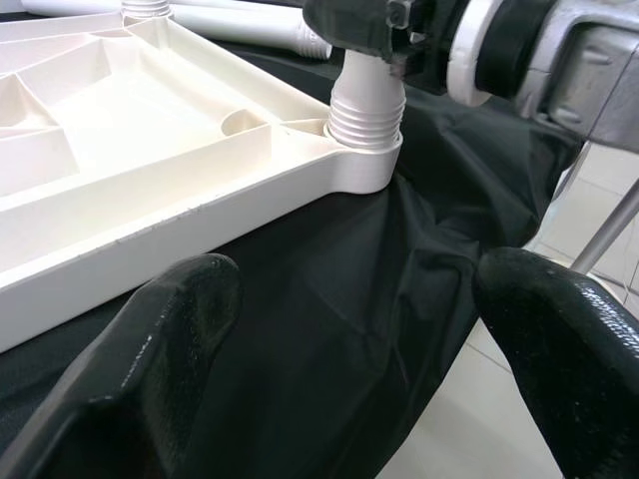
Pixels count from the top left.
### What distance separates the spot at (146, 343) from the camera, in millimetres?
Approx. 60 mm.

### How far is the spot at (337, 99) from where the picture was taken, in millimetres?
Approx. 227 mm.

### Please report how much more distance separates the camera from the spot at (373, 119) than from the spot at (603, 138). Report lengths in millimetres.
Approx. 69 mm.

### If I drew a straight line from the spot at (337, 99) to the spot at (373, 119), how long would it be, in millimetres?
Approx. 24 mm.

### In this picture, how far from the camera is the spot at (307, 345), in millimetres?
Approx. 168 mm.

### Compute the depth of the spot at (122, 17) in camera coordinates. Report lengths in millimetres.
Approx. 329 mm.

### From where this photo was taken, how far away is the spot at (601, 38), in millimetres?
Approx. 139 mm.

